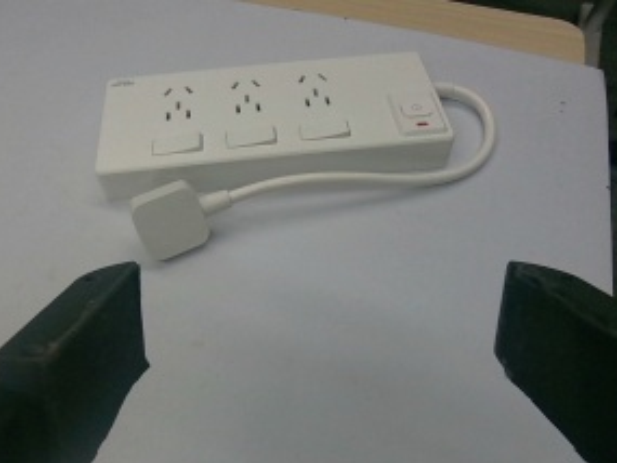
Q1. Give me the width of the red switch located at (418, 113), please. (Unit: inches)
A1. 1.2 in

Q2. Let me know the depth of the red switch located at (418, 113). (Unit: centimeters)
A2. 28.4 cm

